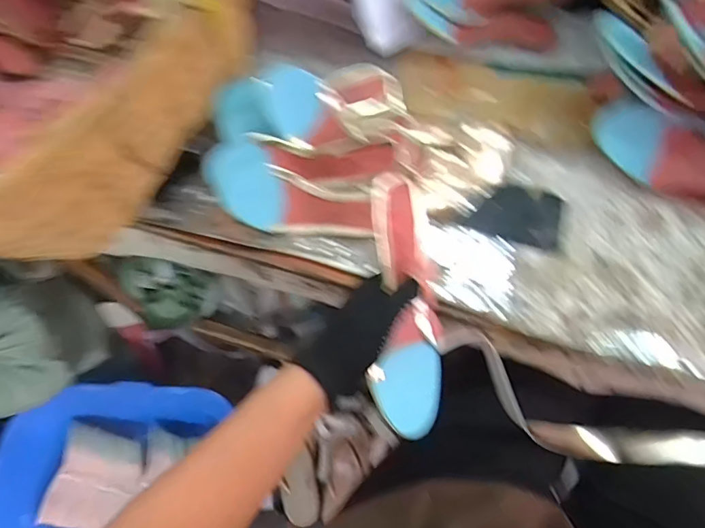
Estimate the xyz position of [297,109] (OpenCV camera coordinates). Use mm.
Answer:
(-61, -169, 513)

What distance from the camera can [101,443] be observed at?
3.691ft

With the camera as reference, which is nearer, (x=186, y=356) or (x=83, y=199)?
(x=83, y=199)

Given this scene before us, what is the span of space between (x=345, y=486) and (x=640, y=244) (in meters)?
0.83

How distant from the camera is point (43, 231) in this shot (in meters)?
0.41

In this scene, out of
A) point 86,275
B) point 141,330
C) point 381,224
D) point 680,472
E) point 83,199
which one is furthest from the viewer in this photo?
point 141,330

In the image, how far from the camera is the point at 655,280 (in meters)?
0.48

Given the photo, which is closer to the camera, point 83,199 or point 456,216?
point 83,199

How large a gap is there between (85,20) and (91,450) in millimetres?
939

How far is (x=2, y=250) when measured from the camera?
40.8 cm

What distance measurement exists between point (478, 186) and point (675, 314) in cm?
24.0

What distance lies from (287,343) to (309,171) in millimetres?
785

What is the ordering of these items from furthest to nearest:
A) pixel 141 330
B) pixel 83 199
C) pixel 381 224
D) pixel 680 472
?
pixel 141 330
pixel 680 472
pixel 83 199
pixel 381 224

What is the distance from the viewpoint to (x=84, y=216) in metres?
0.44

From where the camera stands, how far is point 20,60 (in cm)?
64.3

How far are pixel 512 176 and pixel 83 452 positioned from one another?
1.13m

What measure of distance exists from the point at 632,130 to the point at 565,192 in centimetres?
9.8

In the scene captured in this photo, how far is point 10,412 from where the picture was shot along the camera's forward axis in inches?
39.79

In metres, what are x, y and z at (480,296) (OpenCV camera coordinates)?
(0.135, 0.034, 0.494)

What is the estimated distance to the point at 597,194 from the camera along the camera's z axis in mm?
530

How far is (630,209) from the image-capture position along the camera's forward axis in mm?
519

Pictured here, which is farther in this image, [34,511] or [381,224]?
[34,511]

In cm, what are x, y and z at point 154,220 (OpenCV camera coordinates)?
(-22.8, -5.0, 54.0)
